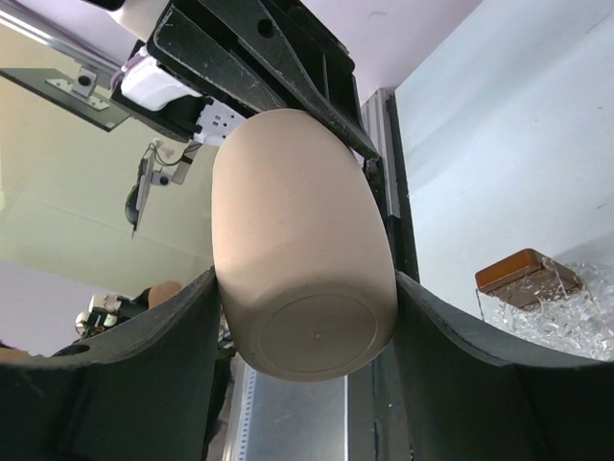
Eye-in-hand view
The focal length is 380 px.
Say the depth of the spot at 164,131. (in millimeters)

559 mm

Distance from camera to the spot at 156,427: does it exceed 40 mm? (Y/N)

Y

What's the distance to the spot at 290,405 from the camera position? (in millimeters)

699 mm

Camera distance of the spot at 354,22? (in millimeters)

747 mm

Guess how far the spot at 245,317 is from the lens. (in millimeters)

112 mm

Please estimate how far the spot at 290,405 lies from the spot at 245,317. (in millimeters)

660 mm

